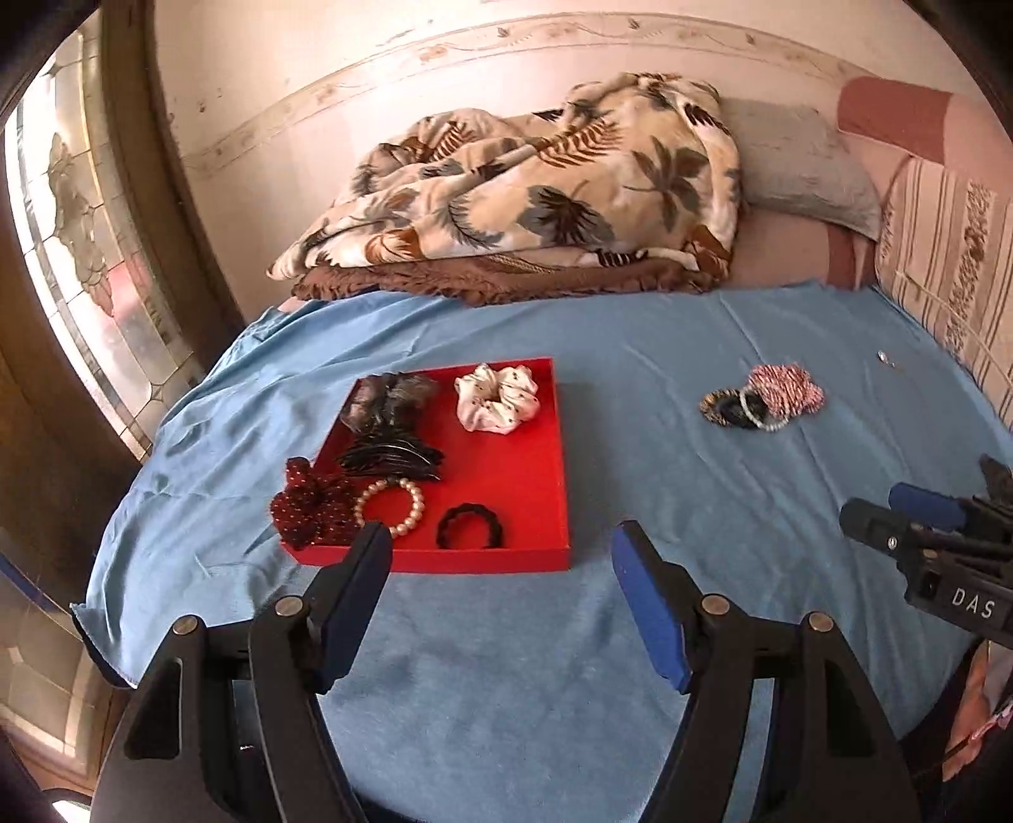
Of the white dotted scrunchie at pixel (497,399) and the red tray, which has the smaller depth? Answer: red tray
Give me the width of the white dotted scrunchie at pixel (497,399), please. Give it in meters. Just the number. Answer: 0.080
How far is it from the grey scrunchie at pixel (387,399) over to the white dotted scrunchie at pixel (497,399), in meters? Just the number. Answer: 0.114
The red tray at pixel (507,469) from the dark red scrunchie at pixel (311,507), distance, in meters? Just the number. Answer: 0.177
